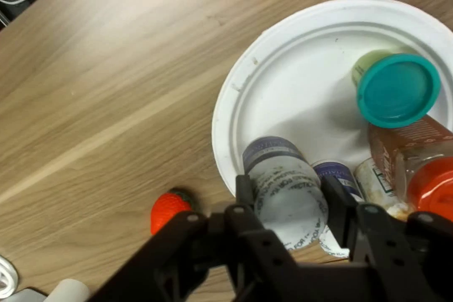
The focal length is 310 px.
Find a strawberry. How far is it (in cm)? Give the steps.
Location: (173, 202)
Edge pixels: (151, 219), (187, 196)
Span in the image = sqrt((187 - 151)**2 + (219 - 196)**2) = 43 px
True span ~ 4.1 cm
Depth = focal length * true span / span in the image = 310 * 4.1 / 43 = 29.6 cm
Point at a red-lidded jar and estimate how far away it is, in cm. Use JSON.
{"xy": [439, 181], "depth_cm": 17.5}
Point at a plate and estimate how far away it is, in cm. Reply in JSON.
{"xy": [286, 99], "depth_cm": 26.9}
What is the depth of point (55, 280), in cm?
41.9
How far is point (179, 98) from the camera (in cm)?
28.1
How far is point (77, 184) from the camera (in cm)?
33.8
